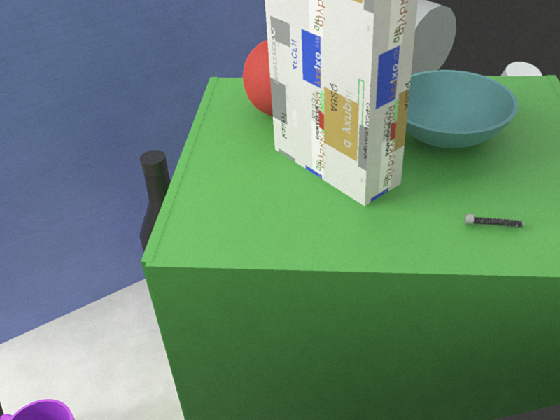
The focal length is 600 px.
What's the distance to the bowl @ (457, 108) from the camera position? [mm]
488 millimeters.
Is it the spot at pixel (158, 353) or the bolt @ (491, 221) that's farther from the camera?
The spot at pixel (158, 353).
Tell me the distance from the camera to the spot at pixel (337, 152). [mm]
404 millimeters.
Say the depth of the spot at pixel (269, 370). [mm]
432 millimeters.
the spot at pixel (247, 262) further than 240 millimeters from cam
Yes.
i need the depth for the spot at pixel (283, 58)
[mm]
404 millimeters.
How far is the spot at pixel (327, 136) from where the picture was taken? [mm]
404 millimeters.
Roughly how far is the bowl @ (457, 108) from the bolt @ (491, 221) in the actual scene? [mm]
139 millimeters.
